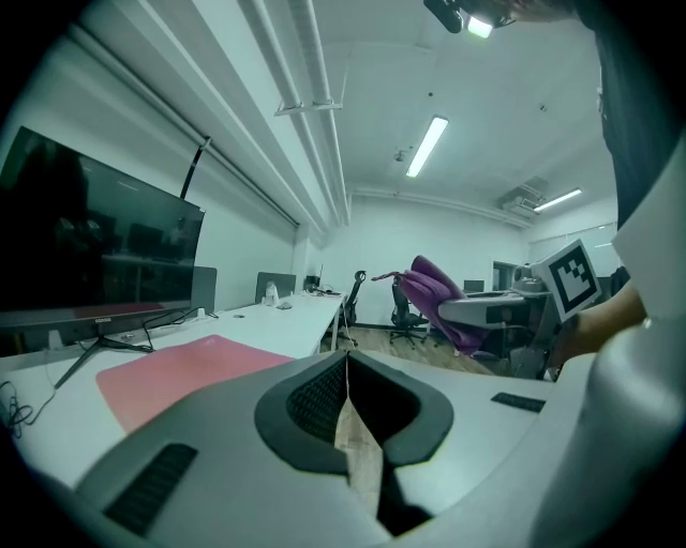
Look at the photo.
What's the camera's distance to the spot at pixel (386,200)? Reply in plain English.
The depth at the spot at pixel (386,200) is 3.30 m.
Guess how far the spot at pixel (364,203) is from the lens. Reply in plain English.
In camera coordinates, the spot at pixel (364,203) has a depth of 3.33 m.
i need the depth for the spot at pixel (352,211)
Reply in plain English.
Along the camera's viewing axis, the spot at pixel (352,211) is 3.34 m out.
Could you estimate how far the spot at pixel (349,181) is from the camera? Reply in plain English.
The estimated depth of the spot at pixel (349,181) from the camera is 3.17 m.
